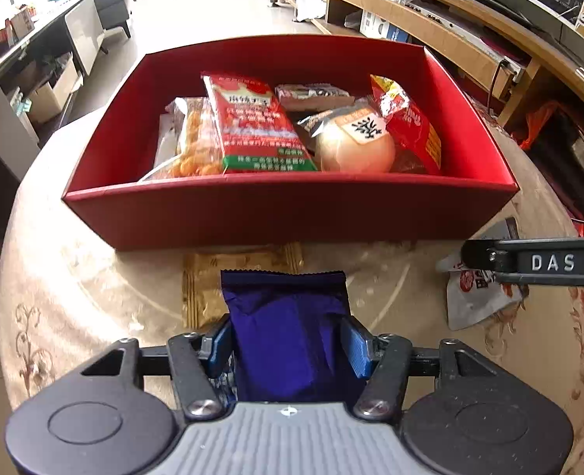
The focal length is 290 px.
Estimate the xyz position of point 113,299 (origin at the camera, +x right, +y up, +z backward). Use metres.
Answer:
(-0.125, -0.042, -0.172)

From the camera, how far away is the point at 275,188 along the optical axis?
139mm

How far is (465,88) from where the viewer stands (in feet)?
1.954

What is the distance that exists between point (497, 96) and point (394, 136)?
35.8 centimetres

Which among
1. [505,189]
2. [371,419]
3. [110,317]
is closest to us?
[371,419]

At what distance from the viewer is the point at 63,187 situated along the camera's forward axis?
8.75 inches

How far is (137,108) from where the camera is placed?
209mm

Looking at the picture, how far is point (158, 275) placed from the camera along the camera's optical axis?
0.598 feet

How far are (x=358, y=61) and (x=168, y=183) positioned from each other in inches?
8.62

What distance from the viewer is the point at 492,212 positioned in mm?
163

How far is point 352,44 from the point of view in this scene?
225mm

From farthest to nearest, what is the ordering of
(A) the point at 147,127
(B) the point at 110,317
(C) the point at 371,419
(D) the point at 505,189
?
(A) the point at 147,127 > (B) the point at 110,317 > (D) the point at 505,189 > (C) the point at 371,419

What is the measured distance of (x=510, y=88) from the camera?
36.1 centimetres

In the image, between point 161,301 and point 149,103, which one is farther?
point 149,103

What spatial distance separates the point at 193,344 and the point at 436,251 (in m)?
0.175

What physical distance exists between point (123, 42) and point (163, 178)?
1624 mm

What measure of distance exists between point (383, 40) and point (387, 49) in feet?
0.036

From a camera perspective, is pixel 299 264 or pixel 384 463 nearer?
pixel 384 463

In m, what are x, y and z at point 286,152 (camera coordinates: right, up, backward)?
(-0.003, 0.053, -0.175)

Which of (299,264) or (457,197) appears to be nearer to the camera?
(457,197)

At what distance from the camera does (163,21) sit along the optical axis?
123.1cm

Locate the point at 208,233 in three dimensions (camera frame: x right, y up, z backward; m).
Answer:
(-0.051, 0.003, -0.175)

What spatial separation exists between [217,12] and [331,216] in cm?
172.2
